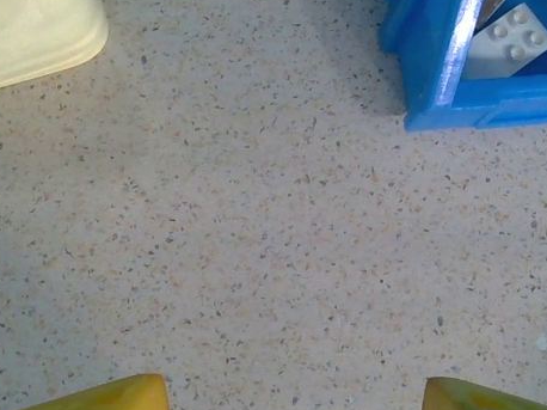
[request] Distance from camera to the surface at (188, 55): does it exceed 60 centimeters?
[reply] No.
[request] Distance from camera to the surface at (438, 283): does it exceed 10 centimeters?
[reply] Yes.
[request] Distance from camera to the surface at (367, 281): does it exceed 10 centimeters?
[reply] Yes.
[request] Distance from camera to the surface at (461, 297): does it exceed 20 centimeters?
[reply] Yes.
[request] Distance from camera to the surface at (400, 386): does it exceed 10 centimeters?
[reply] Yes.
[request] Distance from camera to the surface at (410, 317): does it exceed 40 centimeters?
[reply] No.
